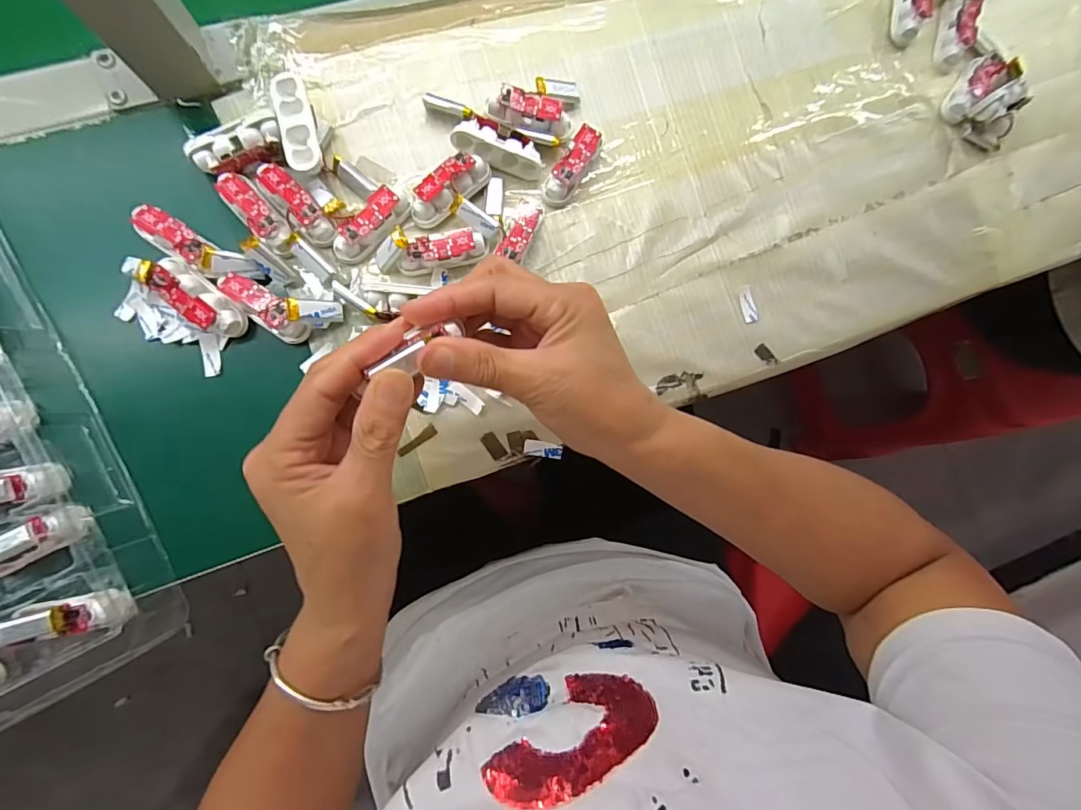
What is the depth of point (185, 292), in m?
0.29
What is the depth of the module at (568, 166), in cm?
33.9
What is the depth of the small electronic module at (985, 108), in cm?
37.7
